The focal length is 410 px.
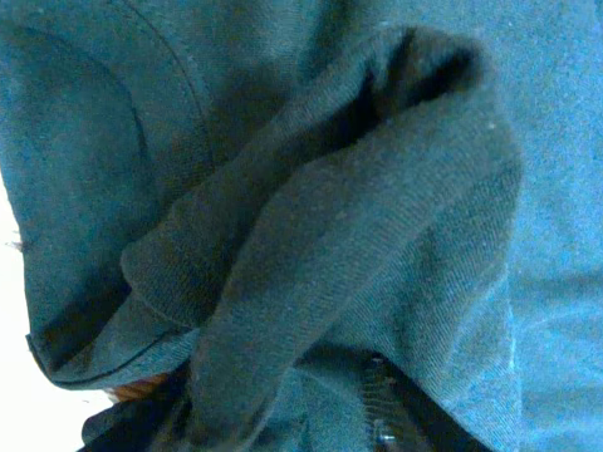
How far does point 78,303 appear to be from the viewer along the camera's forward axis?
126 mm

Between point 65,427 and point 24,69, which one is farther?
point 65,427

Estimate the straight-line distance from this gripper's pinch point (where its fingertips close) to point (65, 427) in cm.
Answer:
10.9

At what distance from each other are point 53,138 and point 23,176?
0.055 feet

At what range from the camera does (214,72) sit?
11.0cm

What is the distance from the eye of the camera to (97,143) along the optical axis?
118 millimetres

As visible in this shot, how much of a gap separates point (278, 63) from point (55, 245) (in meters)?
0.088

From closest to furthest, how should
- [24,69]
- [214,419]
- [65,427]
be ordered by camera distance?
[214,419] → [24,69] → [65,427]

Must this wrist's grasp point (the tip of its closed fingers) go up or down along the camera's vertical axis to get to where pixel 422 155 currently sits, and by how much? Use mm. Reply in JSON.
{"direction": "up", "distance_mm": 47}

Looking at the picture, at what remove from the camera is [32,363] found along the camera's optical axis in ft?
0.464

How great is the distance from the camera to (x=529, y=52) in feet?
0.394

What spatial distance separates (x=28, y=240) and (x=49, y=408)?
2.57 inches

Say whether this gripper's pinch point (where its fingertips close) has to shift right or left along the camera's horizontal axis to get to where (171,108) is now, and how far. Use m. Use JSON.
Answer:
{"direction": "left", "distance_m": 0.033}

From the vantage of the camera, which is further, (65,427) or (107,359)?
(65,427)

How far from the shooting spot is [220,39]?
109 millimetres

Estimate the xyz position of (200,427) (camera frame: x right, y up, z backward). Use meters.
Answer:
(-0.020, -0.039, -0.078)

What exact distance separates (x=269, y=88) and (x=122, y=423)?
88mm

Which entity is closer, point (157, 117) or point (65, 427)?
point (157, 117)

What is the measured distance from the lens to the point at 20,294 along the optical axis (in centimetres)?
13.5

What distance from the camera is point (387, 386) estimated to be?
0.077m

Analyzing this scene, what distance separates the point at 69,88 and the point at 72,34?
1.4cm

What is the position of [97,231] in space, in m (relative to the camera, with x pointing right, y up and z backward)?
(-0.063, -0.002, -0.124)

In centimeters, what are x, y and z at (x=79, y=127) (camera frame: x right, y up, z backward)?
(-6.4, 2.9, -11.7)

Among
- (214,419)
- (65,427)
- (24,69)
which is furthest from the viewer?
(65,427)

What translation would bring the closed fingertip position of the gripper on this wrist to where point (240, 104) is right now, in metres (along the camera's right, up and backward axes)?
(-0.014, 0.068, -0.018)

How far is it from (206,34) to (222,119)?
23 millimetres

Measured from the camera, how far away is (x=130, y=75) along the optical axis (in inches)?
4.31
